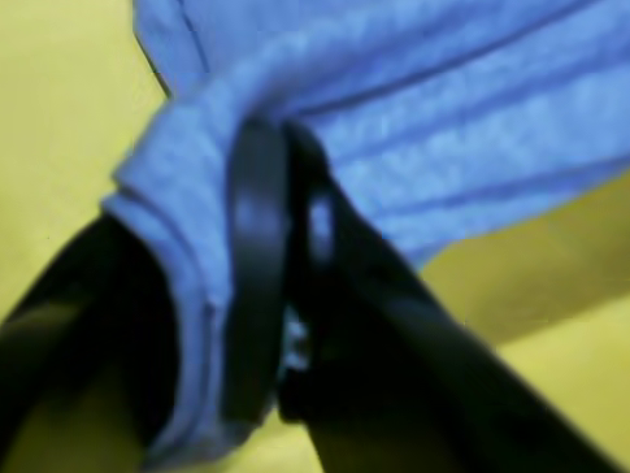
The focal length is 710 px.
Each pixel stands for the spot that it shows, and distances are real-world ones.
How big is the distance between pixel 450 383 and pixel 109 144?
28.0 centimetres

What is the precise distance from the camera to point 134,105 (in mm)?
330

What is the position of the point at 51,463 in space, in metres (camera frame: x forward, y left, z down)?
(0.070, 0.027, 0.023)

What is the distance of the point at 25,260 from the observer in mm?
300

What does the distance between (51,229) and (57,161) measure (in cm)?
3.3

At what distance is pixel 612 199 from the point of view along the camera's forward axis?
13.85 inches

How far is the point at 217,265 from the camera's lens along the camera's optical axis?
97 millimetres

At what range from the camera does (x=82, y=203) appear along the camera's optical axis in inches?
12.26

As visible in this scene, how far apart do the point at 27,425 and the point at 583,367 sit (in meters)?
0.29

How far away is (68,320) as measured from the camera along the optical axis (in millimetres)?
79

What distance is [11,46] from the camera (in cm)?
33.4

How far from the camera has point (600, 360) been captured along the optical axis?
1.060 feet

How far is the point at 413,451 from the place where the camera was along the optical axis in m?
0.07

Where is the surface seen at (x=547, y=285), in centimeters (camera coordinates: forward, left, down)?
(33.2, -10.2, 2.1)

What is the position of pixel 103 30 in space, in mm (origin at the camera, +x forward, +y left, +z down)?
(342, 107, -104)
